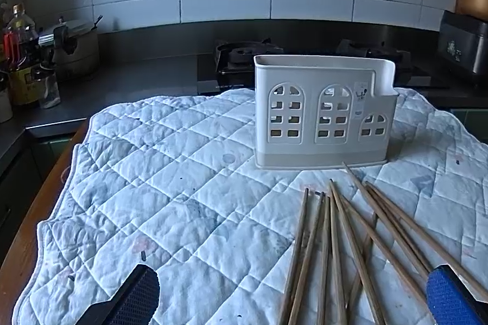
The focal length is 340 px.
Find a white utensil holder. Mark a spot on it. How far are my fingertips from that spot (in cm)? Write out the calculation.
Where the fingertips would meet: at (292, 261), depth ≈ 13.1 cm
White utensil holder: at (323, 110), depth ≈ 42.0 cm
Forward = object depth − fingertip depth = 42.0 − 13.1 = 28.9 cm
Right of the fingertips ≈ 3.9 cm
Down from the fingertips ≈ -11.5 cm
Distance = √(forward² + right² + down²) = √(28.9² + 3.9² + (-11.5)²) = 31.3 cm
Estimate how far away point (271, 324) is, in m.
0.255
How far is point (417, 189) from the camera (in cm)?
43.3
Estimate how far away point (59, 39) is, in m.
0.683
